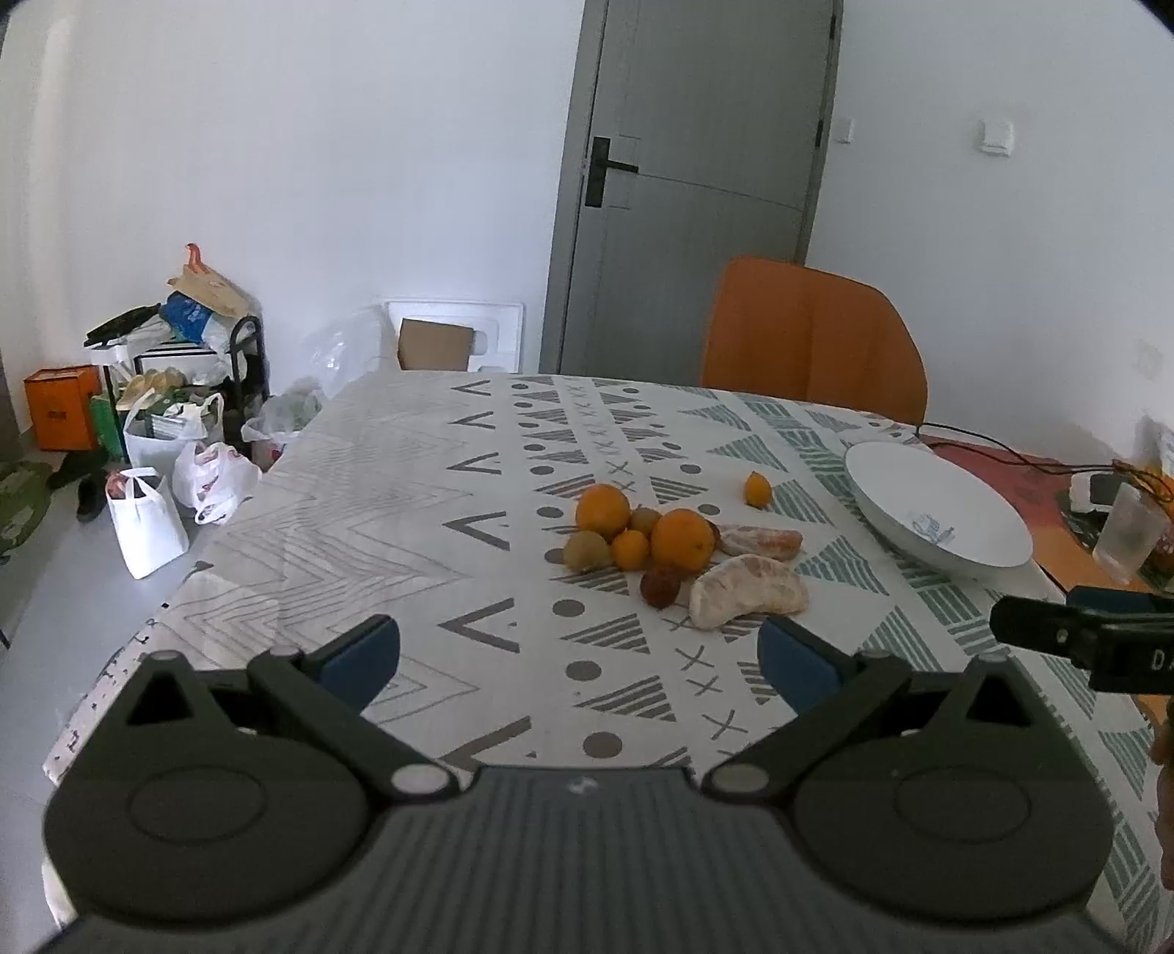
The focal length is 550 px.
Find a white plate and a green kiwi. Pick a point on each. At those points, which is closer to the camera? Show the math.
White plate: pixel (936, 511), depth ≈ 45.9 cm
Green kiwi: pixel (585, 551), depth ≈ 33.7 cm
Comparison: 33.7 < 45.9
Answer: green kiwi
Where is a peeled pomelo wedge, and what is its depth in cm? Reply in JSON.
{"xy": [749, 591], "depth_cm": 32.5}
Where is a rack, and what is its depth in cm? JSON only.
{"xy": [254, 355], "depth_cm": 161.0}
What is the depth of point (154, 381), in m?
1.456
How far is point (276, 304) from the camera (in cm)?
159.9
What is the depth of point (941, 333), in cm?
110.9
